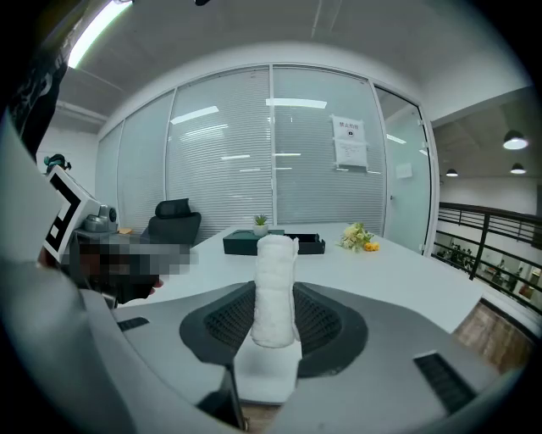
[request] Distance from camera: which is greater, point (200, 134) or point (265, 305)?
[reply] Point (200, 134).
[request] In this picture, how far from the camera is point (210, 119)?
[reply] 985 mm.
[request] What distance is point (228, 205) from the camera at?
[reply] 1106 mm.
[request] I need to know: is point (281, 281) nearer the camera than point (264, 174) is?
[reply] Yes.
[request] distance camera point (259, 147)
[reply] 1022 mm.
